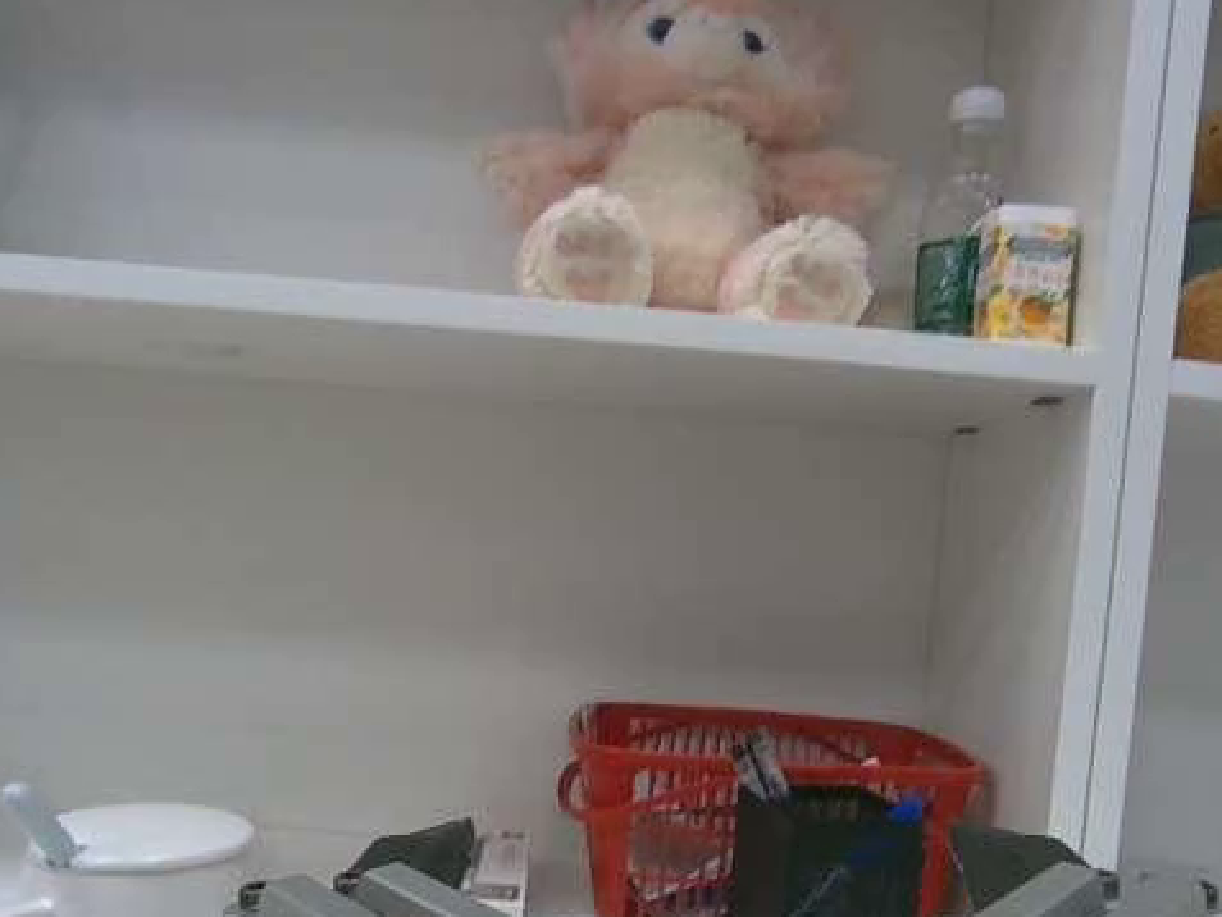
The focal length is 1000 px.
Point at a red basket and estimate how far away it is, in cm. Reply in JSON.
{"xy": [651, 782], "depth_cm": 56.2}
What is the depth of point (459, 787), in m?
0.739
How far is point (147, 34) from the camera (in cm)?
69.8
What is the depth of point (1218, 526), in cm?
74.3
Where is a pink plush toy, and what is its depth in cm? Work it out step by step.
Pixel: (685, 193)
Endpoints: (549, 133), (883, 165)
Apparent size = √((883 - 549)² + (165 - 133)²) = 336 px
Real size ≈ 20.3 cm
Distance = focal length × real size / apparent size = 1000 × 20.3 / 336 = 60.4 cm
